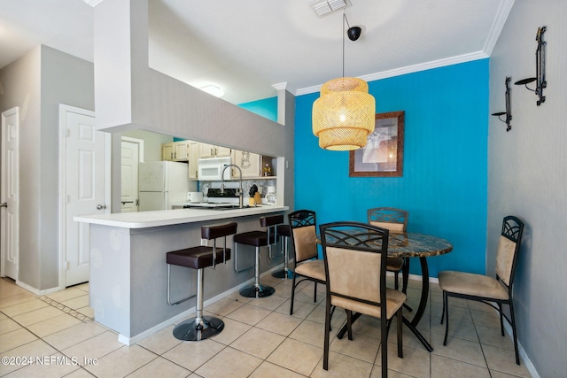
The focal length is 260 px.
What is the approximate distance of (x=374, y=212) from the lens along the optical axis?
343 cm

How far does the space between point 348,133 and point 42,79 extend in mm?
3448

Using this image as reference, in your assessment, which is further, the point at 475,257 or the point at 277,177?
the point at 277,177

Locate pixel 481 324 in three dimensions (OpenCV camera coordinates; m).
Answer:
(1.79, 1.22, 2.37)

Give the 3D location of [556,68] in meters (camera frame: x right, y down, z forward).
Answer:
(1.60, -0.71, 1.54)

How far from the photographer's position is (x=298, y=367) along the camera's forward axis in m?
1.78

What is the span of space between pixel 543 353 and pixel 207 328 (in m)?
2.32

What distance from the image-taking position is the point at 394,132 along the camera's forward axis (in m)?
3.66

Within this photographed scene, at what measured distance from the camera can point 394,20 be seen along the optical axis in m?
2.56

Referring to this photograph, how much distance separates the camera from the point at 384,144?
3.71 meters

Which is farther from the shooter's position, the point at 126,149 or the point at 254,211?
the point at 126,149

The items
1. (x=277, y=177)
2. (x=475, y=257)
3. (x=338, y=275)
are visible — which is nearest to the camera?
(x=338, y=275)

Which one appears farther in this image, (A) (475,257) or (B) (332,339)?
(A) (475,257)

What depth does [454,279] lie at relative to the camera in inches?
84.4

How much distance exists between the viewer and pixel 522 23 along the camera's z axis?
2.07 meters

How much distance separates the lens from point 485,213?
10.3ft

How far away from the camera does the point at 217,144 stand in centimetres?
310

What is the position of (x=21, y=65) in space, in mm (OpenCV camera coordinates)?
(-3230, -1519, 3240)

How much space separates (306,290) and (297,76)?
296 centimetres

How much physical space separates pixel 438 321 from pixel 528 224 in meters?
1.16

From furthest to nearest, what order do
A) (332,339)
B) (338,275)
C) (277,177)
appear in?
(277,177) > (332,339) > (338,275)

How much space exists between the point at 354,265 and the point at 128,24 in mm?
2474

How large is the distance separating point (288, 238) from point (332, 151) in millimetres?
1514
